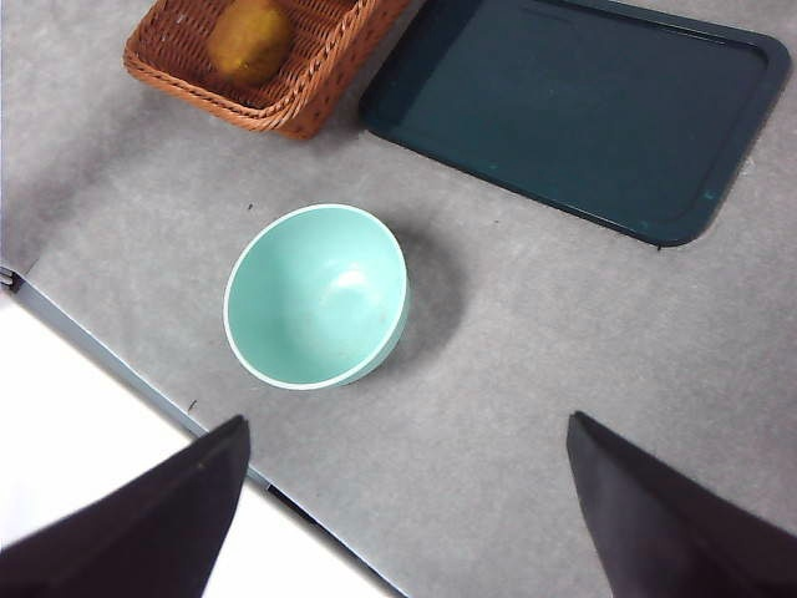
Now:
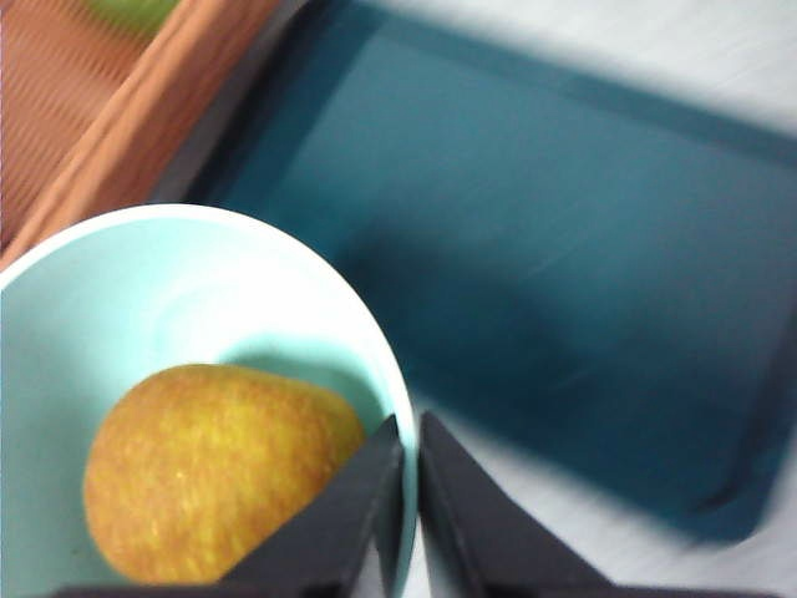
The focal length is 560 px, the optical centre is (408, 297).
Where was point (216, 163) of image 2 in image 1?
[388, 67]
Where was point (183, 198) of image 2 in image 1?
[368, 86]
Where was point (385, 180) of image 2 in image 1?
[488, 71]
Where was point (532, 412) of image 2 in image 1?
[565, 186]
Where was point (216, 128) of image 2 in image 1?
[388, 49]
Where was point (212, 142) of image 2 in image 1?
[385, 57]
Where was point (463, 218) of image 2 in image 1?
[533, 89]
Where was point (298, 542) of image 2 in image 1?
on the gripper
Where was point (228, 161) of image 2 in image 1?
[395, 65]
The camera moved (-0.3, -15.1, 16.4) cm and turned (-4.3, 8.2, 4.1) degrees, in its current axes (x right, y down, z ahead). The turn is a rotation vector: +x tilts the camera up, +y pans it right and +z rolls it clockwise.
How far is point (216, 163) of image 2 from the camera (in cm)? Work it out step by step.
In image 1: (388, 67)
Lens distortion: small
Corrected for the turn = (388, 67) rotated by (4.3, -8.2, -4.1) degrees = (286, 17)
Parallax in y = 17 − 163 = -146 px
Pixels from centre = 17 − 297 = -280 px
Depth = (focal length × move down − pixels from centre × move ahead) / parallax = (560 × (-15.1) − (-280) × 16.4) / (-146) = (-8456 − (-4592)) / (-146) = -3864 / (-146) = 26.5 cm
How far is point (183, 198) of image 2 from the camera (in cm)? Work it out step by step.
In image 1: (368, 86)
Lens distortion: small
Corrected for the turn = (368, 86) rotated by (4.3, -8.2, -4.1) degrees = (266, 37)
Parallax in y = 37 − 198 = -161 px
Pixels from centre = 37 − 297 = -260 px
Depth = (focal length × move down − pixels from centre × move ahead) / parallax = (560 × (-15.1) − (-260) × 16.4) / (-161) = (-8456 − (-4264)) / (-161) = -4192 / (-161) = 26.0 cm
